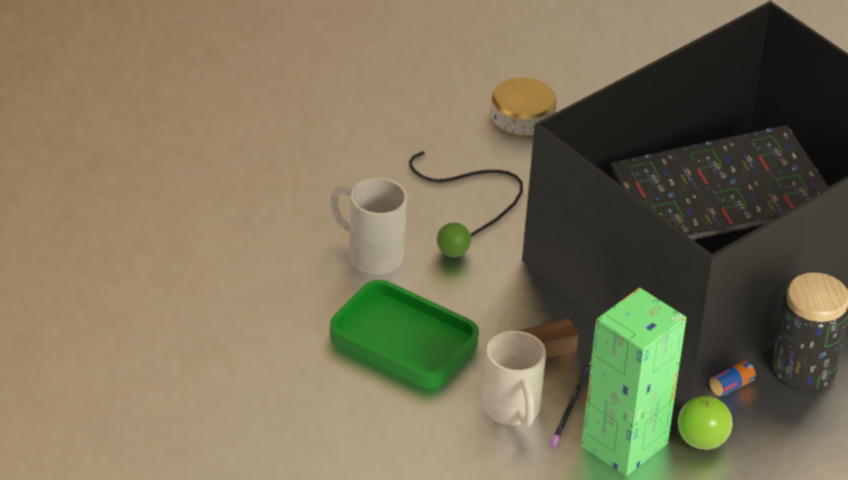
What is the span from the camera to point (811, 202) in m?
3.474

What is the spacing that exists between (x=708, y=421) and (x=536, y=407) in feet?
0.665

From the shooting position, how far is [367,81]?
155.41 inches

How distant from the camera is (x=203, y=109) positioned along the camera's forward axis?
3888 millimetres

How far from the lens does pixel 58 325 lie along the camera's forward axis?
11.726 feet

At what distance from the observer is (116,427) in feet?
11.327

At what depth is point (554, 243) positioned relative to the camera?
3626mm

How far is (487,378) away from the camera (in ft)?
11.367

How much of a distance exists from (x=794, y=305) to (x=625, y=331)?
0.872ft

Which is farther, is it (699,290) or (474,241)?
(474,241)

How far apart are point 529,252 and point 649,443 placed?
0.350 meters

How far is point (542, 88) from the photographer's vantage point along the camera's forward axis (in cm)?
389.8

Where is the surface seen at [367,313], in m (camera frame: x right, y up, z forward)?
(-0.068, -0.089, 3.611)

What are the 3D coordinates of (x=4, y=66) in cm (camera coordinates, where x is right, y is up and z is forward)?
(-55.1, 22.8, 393.4)

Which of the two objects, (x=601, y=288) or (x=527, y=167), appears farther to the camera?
(x=527, y=167)

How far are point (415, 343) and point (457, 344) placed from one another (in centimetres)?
5.0
